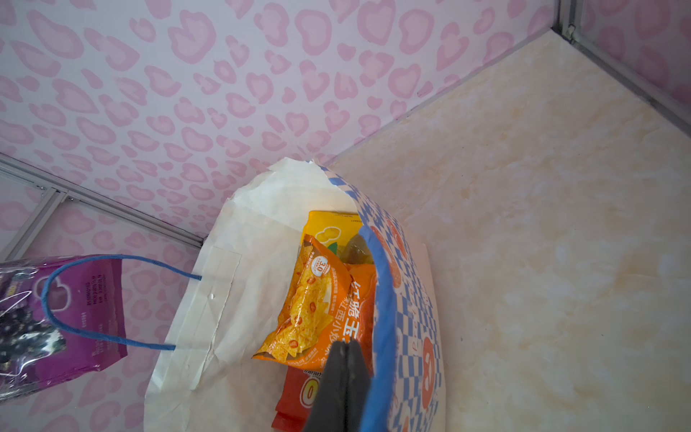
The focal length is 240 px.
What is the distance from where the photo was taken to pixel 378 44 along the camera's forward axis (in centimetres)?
48.2

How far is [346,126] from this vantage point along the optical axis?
0.62m

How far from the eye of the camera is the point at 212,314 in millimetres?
292

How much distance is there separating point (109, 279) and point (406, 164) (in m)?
0.50

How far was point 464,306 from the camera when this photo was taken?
0.34 m

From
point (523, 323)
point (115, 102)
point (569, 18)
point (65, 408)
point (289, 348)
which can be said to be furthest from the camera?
point (65, 408)

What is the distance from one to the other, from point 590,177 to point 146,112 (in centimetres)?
84.0

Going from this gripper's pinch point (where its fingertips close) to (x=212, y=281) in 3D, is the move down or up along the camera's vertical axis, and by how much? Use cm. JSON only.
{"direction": "down", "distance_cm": 2.3}

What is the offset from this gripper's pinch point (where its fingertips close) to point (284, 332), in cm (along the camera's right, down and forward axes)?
(-5.6, 5.3, 13.8)

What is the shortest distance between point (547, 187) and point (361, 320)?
1.074ft

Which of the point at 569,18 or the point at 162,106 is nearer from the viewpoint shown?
the point at 569,18

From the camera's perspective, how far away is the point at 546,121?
1.265ft

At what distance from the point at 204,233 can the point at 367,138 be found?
2.327ft

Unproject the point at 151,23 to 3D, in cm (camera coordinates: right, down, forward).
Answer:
(-34.6, -32.8, 43.4)

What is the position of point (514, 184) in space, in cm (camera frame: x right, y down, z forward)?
(26.6, -4.8, 37.4)

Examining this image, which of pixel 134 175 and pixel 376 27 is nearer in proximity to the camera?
pixel 376 27

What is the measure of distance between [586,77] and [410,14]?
0.30 metres

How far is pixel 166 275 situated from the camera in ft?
2.74

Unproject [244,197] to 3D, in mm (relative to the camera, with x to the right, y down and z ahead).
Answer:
(-119, -23, 291)

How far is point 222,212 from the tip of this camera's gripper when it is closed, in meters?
0.25

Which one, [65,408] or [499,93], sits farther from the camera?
[65,408]

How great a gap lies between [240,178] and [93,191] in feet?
1.46

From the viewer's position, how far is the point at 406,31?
18.42 inches

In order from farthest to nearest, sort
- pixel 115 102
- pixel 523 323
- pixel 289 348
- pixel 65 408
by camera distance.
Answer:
pixel 65 408
pixel 115 102
pixel 523 323
pixel 289 348

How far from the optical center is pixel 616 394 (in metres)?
0.24

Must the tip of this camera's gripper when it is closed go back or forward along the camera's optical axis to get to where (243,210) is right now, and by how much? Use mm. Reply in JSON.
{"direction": "forward", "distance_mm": 211}

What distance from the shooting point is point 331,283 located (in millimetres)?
240
